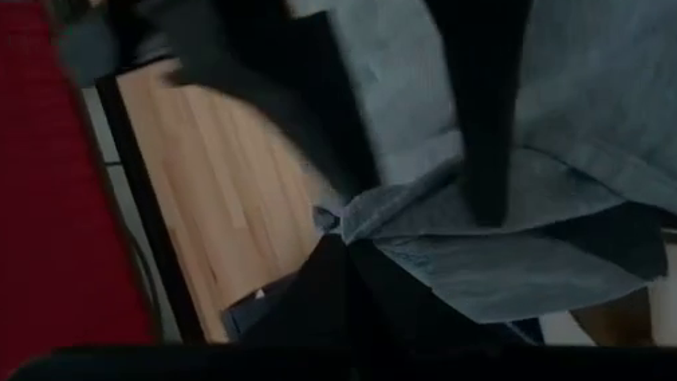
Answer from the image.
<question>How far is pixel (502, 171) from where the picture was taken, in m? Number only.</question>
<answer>0.123</answer>
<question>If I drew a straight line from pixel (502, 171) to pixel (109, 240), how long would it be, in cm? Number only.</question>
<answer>49.9</answer>
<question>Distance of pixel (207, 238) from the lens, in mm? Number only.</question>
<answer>470</answer>
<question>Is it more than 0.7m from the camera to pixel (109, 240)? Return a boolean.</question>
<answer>False</answer>
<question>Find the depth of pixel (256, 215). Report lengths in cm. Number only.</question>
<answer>41.0</answer>
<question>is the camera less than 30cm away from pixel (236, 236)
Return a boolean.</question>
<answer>False</answer>
